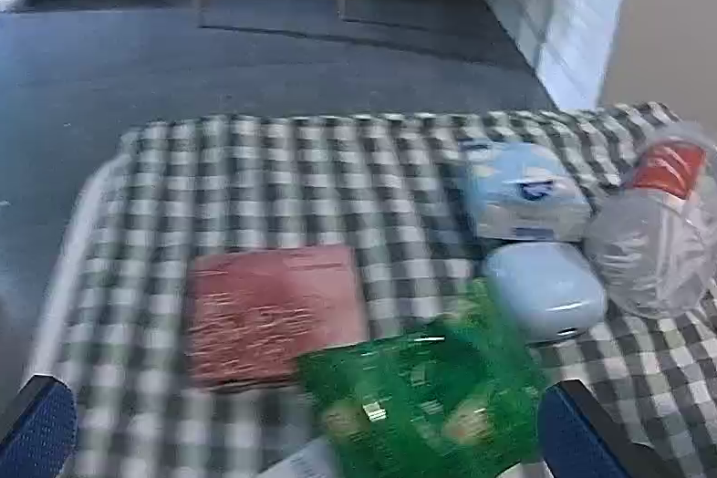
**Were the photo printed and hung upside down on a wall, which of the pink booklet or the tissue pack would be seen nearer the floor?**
the tissue pack

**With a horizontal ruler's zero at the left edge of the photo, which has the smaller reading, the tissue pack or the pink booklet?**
the pink booklet

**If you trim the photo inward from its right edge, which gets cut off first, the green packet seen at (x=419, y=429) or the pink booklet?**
the green packet

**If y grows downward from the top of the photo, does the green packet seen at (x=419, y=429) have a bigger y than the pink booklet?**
yes

